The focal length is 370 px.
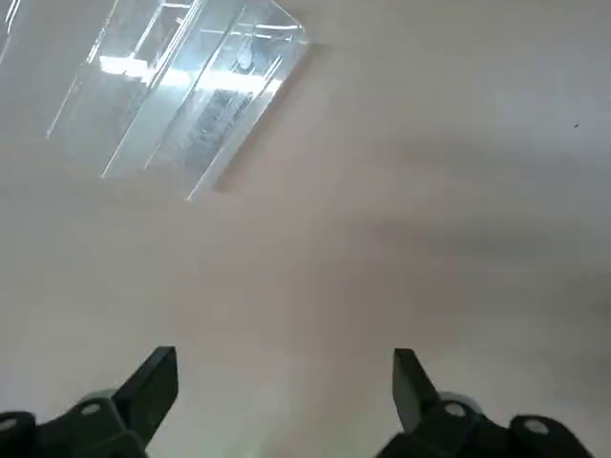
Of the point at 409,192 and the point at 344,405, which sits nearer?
the point at 409,192

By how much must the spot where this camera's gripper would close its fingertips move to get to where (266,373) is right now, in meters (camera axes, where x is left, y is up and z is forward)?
(0.057, -0.174, 0.439)

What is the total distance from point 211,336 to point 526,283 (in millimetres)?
467

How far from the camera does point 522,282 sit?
0.501m

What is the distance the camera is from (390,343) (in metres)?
0.552

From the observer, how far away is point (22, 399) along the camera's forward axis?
671 mm

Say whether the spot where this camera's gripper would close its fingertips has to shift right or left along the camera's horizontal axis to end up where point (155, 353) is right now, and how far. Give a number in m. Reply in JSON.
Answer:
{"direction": "left", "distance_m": 0.052}

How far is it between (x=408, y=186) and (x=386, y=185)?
0.092 ft

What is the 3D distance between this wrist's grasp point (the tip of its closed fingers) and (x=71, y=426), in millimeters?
82

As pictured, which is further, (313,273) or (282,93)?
(313,273)

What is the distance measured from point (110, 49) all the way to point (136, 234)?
0.809 ft

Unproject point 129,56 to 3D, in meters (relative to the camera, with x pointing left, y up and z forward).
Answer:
(0.223, 0.223, 0.461)

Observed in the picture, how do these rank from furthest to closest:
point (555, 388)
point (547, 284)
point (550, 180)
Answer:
point (555, 388), point (547, 284), point (550, 180)

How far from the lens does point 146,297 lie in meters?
0.575

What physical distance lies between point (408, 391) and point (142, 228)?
50.3 centimetres

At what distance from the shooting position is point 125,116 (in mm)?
486

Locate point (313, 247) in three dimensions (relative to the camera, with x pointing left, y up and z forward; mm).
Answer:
(-9, -19, 518)

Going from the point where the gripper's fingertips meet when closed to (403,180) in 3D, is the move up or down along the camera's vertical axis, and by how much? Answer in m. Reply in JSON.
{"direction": "up", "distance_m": 0.120}

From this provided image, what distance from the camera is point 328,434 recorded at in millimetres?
620

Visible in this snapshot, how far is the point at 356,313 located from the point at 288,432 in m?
0.260

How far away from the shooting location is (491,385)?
555 mm

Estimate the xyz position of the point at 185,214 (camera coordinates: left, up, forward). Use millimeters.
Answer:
(172, 28, 524)

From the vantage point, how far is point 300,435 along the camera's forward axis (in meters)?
0.628

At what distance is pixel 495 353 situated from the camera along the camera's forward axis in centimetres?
53.8

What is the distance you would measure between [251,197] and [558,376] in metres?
0.516

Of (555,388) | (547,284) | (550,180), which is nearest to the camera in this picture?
(550,180)

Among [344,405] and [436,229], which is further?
[344,405]
